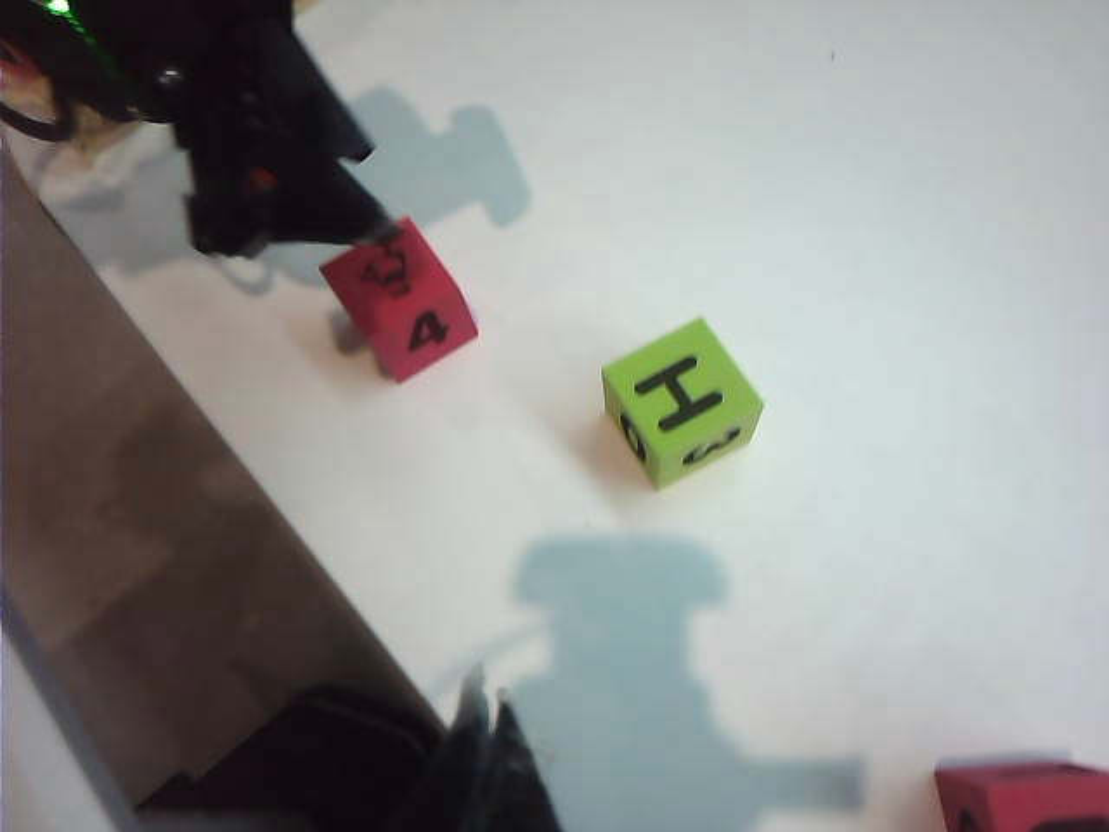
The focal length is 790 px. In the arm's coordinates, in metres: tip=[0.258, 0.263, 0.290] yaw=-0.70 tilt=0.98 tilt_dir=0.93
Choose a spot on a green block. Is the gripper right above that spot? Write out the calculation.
Green block: pixel (683, 406)
Spot straight below the gripper: (597, 760)
Gap right in the image ≈ 0.039 m
Gap up in the image ≈ 0.136 m
Image right, in the arm's axes = (cos(yaw), sin(yaw)) = (cos(-0.70), sin(-0.70)) = (0.765, -0.644)
Image up, in the arm's axes = (-sin(yaw), cos(yaw)) = (0.644, 0.765)
Move = gap right × image right + gap up × image up = 0.039 × (0.765, -0.644) + 0.136 × (0.644, 0.765) = (0.117, 0.079) m
Target = tip + move = (0.258, 0.263) + (0.117, 0.079) = (0.375, 0.342) m
Distance to move = √(0.117² + 0.079²) = 0.141 m
Lined up (within 0.02 m)? 0.141 ≥ 0.02, so no
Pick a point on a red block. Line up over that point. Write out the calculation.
Red block: pixel (394, 286)
Spot straight below the gripper: (597, 760)
Gap right in the image ≈ -0.093 m
Gap up in the image ≈ 0.199 m
Image right, in the arm's axes = (cos(yaw), sin(yaw)) = (cos(-0.70), sin(-0.70)) = (0.765, -0.644)
Image up, in the arm's axes = (-sin(yaw), cos(yaw)) = (0.644, 0.765)
Move = gap right × image right + gap up × image up = -0.093 × (0.765, -0.644) + 0.199 × (0.644, 0.765) = (0.057, 0.212) m
Target = tip + move = (0.258, 0.263) + (0.057, 0.212) = (0.315, 0.475) m
Distance to move = √(0.057² + 0.212²) = 0.220 m
Already lined up (within 0.02 m)? 0.220 ≥ 0.02, so no
